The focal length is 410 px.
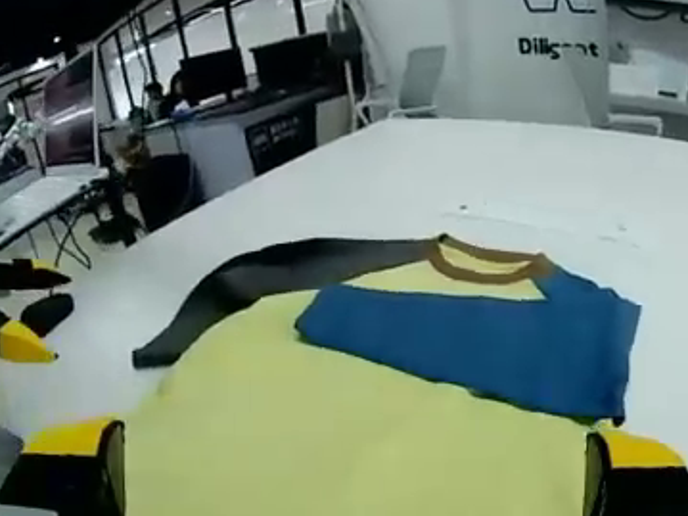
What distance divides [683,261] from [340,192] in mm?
472

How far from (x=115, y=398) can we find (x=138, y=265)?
245 mm

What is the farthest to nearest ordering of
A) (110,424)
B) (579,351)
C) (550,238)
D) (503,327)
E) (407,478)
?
(550,238)
(503,327)
(579,351)
(407,478)
(110,424)

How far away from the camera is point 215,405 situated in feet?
0.916

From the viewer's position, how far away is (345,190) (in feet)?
1.958

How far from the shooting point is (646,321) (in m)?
0.276

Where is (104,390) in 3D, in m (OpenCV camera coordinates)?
(-0.214, 0.120, 0.304)

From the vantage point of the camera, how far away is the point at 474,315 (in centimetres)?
32.2

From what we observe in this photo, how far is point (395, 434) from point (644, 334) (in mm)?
223

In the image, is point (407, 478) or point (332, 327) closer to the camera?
point (407, 478)

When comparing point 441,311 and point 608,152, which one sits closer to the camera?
point 441,311

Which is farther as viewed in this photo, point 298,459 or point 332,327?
point 332,327

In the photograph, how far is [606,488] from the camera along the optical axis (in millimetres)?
67

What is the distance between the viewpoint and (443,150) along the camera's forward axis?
2.303 ft

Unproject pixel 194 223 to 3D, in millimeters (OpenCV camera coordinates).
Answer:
(-228, -52, 587)

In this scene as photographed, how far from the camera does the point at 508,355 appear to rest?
0.910 feet

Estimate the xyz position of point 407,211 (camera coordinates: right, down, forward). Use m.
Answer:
(0.081, -0.058, 0.510)

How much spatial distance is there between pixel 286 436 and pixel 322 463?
0.111 ft

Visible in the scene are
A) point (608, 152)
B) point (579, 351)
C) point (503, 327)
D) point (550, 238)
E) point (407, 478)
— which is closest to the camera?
point (407, 478)

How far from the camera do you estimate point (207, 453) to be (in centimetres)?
24.3

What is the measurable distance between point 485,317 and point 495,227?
0.536 ft

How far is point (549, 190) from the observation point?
509 millimetres

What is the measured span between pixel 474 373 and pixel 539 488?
0.100 m
